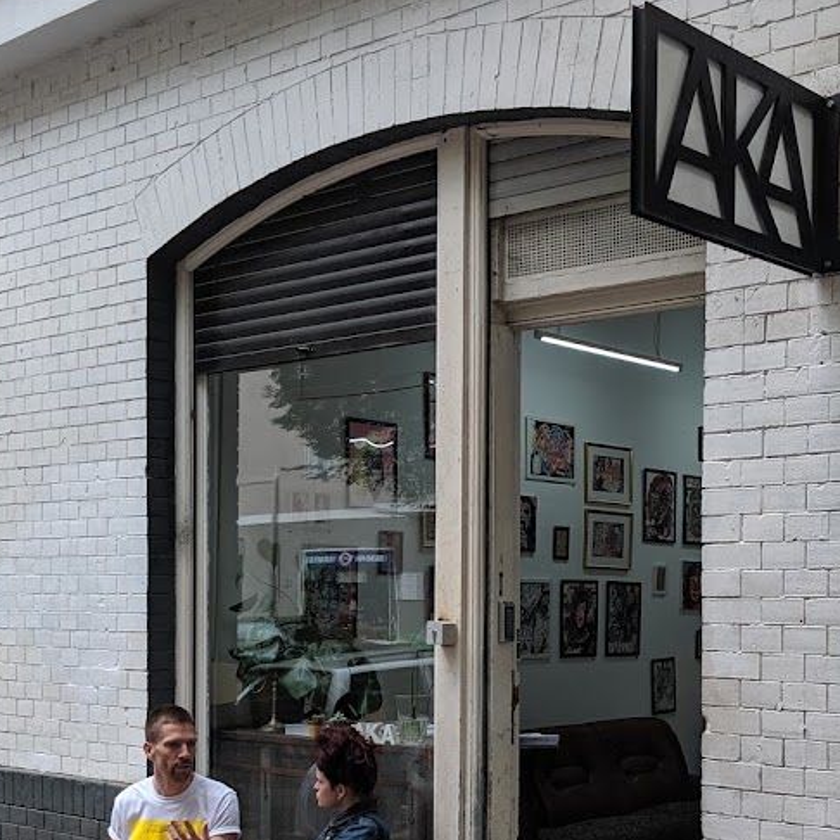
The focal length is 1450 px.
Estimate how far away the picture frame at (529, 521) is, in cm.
889.8
